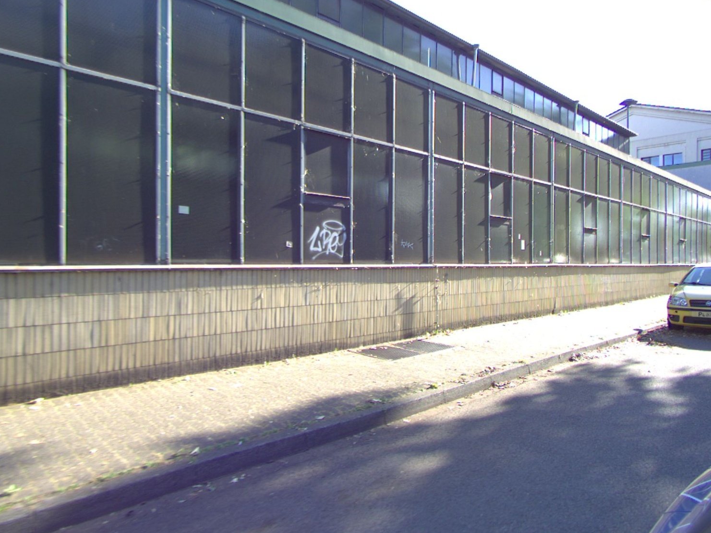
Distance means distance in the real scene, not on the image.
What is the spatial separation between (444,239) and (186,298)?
5.24 metres

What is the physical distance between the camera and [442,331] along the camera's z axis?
8619 millimetres

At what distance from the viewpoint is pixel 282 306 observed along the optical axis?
6.30 meters

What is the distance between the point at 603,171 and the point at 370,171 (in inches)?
389

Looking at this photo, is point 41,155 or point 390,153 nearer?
point 41,155

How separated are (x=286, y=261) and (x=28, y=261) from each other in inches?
120

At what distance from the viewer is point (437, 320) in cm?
872

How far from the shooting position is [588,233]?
1381 cm

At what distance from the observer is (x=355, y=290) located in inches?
285

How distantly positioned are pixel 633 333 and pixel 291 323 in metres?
7.14

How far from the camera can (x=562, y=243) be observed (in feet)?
41.5

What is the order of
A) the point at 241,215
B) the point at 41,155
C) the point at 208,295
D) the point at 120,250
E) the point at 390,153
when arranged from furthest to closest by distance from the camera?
the point at 390,153
the point at 241,215
the point at 208,295
the point at 120,250
the point at 41,155

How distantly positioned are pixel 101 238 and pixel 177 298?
3.38 feet

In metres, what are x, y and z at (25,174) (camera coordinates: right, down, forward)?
(-3.12, -0.84, 4.25)

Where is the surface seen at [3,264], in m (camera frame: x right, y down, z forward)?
(-3.20, -0.02, 4.06)

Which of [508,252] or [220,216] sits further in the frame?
[508,252]

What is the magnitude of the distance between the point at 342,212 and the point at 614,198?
36.7ft

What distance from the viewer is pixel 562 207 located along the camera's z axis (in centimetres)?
1266

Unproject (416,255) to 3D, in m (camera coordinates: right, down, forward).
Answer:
(1.05, -0.19, 8.45)

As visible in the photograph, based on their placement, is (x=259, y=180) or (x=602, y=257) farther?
(x=602, y=257)

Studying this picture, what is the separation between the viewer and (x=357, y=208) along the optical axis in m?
7.38

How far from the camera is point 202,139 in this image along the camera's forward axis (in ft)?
18.2

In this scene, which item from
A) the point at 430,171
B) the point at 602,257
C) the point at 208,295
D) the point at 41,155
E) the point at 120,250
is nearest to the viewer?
the point at 41,155
